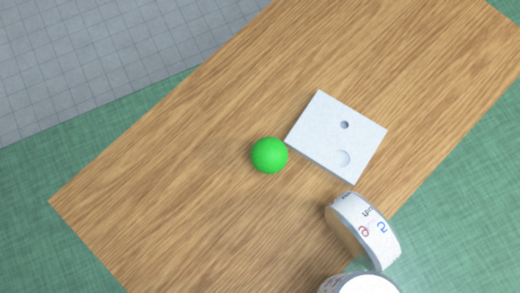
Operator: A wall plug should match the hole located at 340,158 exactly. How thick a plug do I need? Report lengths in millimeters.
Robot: 21 millimeters
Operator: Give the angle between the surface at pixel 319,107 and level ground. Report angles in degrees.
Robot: 0 degrees
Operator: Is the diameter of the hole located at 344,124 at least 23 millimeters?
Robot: no
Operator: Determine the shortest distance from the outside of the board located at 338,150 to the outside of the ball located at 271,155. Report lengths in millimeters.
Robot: 6 millimeters
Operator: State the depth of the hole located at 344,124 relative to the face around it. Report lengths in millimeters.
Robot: 12 millimeters
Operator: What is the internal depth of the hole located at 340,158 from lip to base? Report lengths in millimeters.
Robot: 4 millimeters
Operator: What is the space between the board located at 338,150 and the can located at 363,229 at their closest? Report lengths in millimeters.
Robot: 21 millimeters
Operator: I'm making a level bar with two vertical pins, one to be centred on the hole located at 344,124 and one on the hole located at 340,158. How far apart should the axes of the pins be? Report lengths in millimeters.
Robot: 42 millimeters
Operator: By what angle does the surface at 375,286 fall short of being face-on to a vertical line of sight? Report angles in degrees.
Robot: 0 degrees
